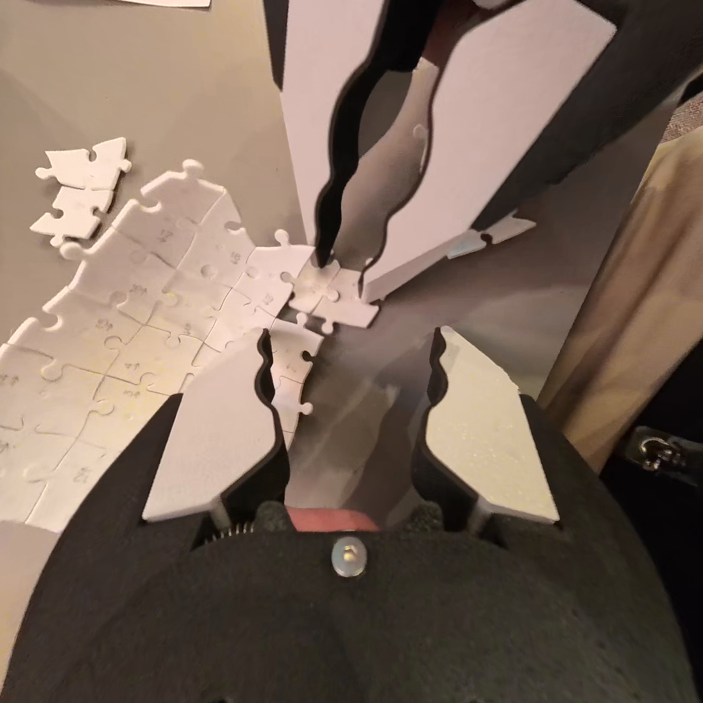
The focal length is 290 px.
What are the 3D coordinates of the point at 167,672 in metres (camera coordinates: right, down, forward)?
(-0.024, 0.041, 0.038)

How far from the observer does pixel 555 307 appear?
0.458 feet

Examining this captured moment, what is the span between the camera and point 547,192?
13.9cm

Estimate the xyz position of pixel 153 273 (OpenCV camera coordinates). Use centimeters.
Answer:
(-7.4, -2.9, 11.0)

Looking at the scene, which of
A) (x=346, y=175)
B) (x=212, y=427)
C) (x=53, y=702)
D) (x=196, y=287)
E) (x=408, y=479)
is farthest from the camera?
(x=408, y=479)

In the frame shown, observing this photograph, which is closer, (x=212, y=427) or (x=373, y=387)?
(x=212, y=427)

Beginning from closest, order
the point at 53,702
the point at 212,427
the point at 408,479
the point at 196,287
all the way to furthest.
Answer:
the point at 53,702, the point at 212,427, the point at 196,287, the point at 408,479

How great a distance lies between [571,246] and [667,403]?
0.080m

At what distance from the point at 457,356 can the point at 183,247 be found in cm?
10.9

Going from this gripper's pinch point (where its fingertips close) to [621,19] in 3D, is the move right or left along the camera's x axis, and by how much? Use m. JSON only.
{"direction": "right", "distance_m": 0.044}

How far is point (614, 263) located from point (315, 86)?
16.1 centimetres

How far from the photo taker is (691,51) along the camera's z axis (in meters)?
0.047

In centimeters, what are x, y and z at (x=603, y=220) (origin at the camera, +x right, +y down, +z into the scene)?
(11.7, -6.1, 13.8)

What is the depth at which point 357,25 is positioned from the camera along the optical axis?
0.067 metres

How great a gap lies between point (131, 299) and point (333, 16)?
105mm

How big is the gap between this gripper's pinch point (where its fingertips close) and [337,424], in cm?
4.7

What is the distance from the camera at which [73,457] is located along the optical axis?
0.340ft

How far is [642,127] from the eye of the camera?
13.5cm

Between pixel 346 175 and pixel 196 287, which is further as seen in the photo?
pixel 196 287

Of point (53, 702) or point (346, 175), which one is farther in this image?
point (346, 175)

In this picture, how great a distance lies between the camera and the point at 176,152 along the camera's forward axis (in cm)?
14.8

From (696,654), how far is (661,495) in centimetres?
4.8

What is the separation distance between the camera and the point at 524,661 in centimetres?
3.9

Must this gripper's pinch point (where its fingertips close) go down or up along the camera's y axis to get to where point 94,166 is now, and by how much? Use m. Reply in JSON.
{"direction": "up", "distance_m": 0.083}

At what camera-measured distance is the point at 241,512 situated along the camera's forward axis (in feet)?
0.217

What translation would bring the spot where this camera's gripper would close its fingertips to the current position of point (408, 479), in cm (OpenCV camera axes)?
(2.8, 7.3, 0.2)

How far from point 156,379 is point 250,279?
0.189 ft
